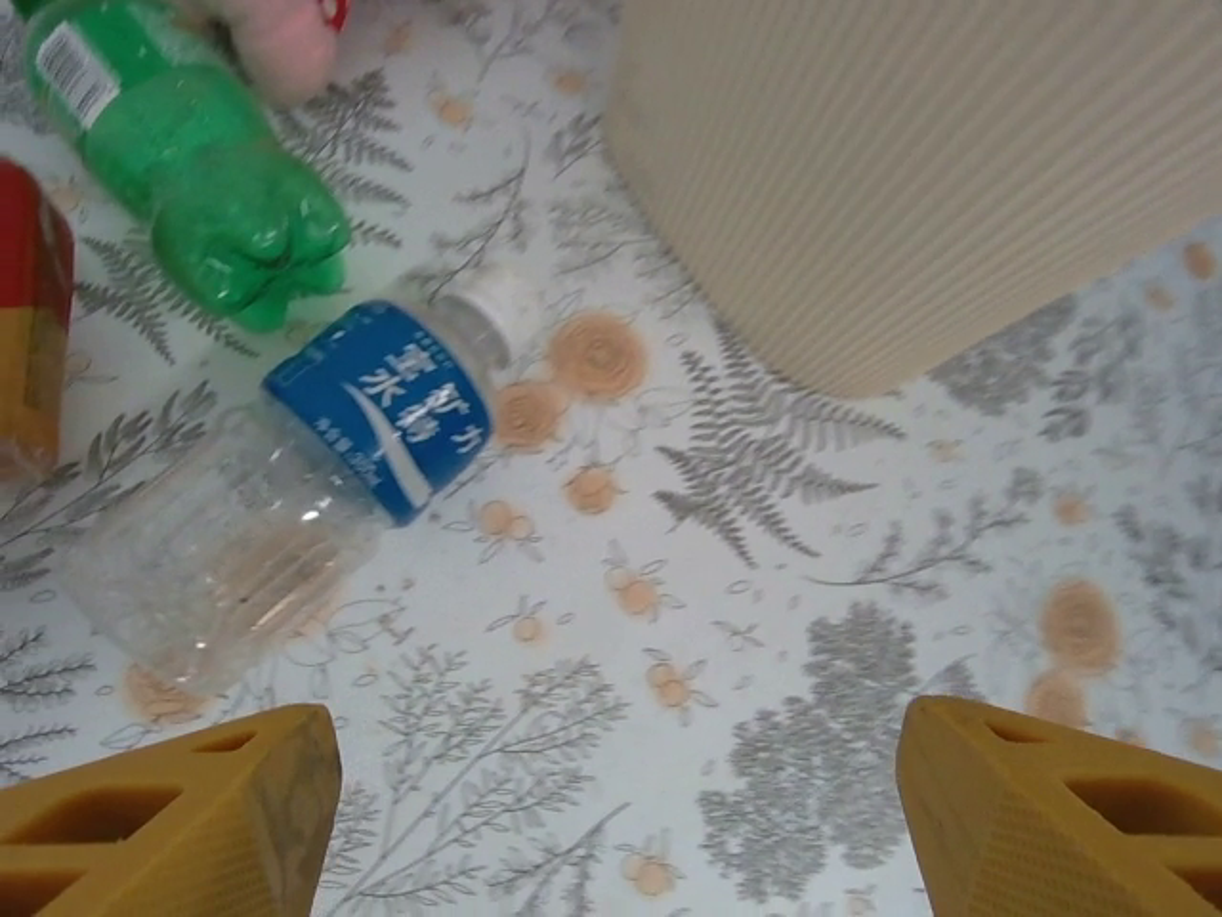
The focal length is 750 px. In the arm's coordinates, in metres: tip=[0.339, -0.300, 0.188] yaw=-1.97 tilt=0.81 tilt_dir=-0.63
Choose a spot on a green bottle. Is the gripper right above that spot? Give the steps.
Green bottle: at (184, 153)
Where the gripper would land: (501, 730)
Error right in the image ≈ -0.112 m
Error up in the image ≈ 0.174 m
Image right, in the arm's axes = (cos(yaw), sin(yaw)) = (cos(-1.97), sin(-1.97)) = (-0.389, -0.921)
Image up, in the arm's axes = (-sin(yaw), cos(yaw)) = (0.921, -0.389)
Move = error right · image right + error up · image up = -0.112 · (-0.389, -0.921) + 0.174 · (0.921, -0.389) = (0.204, 0.035) m
New position = tip + move = (0.339, -0.300) + (0.204, 0.035) = (0.543, -0.265) m
Length of the move = √(0.204² + 0.035²) = 0.207 m
Lined up (within 0.02 m)? 0.207 ≥ 0.02, so no
